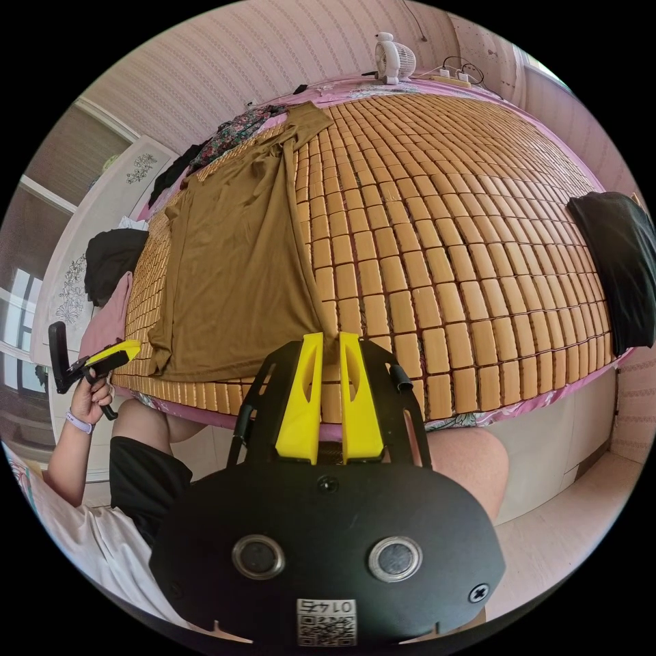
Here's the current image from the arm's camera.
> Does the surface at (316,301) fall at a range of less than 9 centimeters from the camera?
Nope
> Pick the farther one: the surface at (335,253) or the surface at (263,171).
The surface at (263,171), it's more distant.
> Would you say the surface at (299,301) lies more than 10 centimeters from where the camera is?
Yep
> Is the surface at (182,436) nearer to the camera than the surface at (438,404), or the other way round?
The surface at (438,404), by the look of it.
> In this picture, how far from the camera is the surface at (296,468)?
Roughly 4.8 centimeters.
